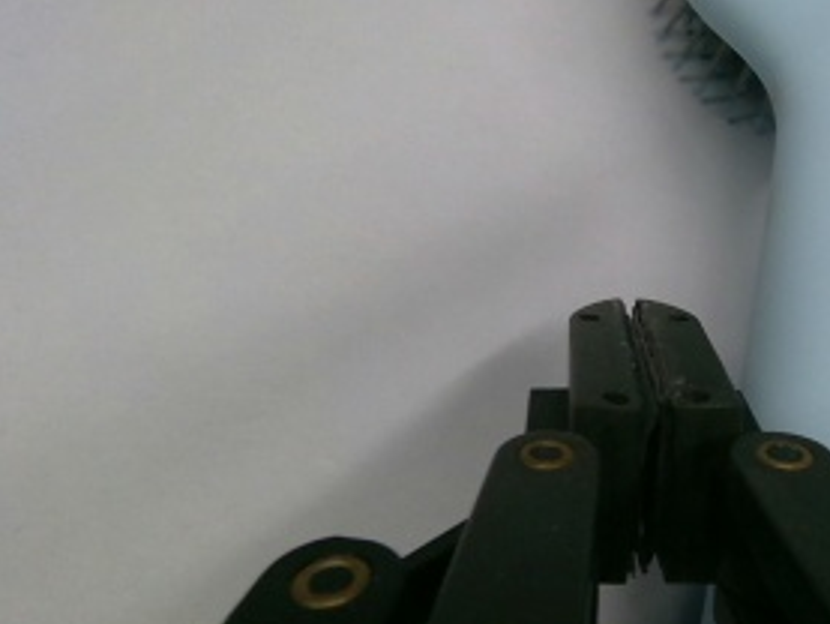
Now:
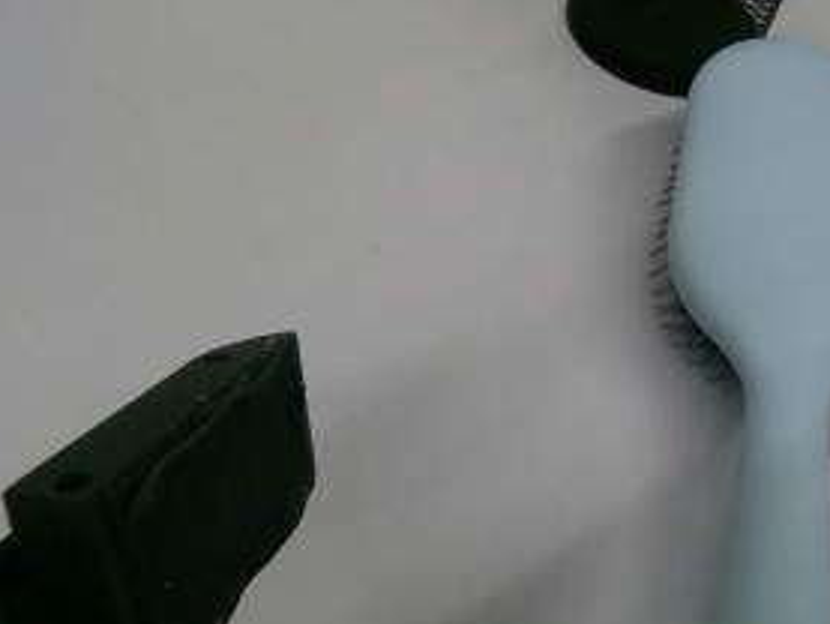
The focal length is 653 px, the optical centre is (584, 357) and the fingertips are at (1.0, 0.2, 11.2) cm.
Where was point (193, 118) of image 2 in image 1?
out of view
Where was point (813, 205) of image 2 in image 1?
out of view
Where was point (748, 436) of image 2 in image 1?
[779, 162]
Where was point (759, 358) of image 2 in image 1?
[796, 62]
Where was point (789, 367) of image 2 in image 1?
out of view
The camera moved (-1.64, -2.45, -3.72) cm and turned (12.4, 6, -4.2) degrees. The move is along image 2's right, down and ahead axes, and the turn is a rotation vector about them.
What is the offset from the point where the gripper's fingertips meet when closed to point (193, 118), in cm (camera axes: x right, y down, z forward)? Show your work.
Match in image 1: out of view, so can't triangulate
Depth: about 20.1 cm
Right of the camera: about -12.2 cm
Down from the camera: about -7.4 cm
From the fingertips = (right, down, depth) - fingertips = (-12.2, -7.4, 20.1) - (1.0, 0.2, 11.2) = (-13.2, -7.6, 8.9) cm
Between the fingers? no
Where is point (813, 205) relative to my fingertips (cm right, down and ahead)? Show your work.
Match in image 1: out of view, so can't triangulate
Depth: about 17.8 cm
Right of the camera = (x - centre x) * depth / focal length = (813 - 584) * 17.8 / 653 = 6.2 cm
Down from the camera = (y - centre y) * depth / focal length = (205 - 357) * 17.8 / 653 = -4.1 cm
From the fingertips = (right, down, depth) - fingertips = (6.2, -4.1, 17.8) - (1.0, 0.2, 11.2) = (5.2, -4.3, 6.6) cm
Between the fingers? no
